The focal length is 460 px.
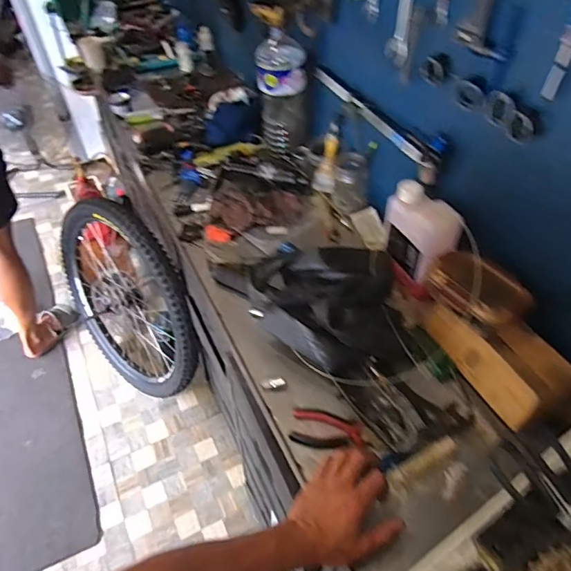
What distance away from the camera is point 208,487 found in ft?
4.814

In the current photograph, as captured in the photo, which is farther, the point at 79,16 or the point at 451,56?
the point at 79,16

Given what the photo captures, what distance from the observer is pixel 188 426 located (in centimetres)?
160.5

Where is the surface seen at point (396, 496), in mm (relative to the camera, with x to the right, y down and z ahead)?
(150, 286, 628)

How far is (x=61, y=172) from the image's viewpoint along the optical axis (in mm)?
2534

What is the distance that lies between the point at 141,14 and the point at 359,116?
1.288m

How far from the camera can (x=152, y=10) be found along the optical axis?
1.718m

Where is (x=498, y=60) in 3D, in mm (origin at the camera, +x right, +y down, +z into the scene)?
(278, -293, 605)

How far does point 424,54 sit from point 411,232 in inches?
10.84

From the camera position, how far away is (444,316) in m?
0.754

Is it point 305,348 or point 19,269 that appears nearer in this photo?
point 305,348

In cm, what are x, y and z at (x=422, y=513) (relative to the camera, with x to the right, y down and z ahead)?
(18.5, 30.9, 62.8)

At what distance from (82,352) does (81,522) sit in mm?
639

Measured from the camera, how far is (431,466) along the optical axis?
2.115 ft

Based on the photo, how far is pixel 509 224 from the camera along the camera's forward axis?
2.293ft

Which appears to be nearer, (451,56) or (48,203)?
(451,56)

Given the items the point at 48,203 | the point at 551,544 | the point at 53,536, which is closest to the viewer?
the point at 551,544

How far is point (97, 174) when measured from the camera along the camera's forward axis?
8.273ft

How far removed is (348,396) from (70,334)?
1.479 meters

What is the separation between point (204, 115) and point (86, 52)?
547 millimetres

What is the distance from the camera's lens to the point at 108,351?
5.611 feet

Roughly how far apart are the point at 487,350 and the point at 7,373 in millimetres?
1723

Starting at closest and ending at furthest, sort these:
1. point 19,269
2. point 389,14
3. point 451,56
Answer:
point 451,56, point 389,14, point 19,269
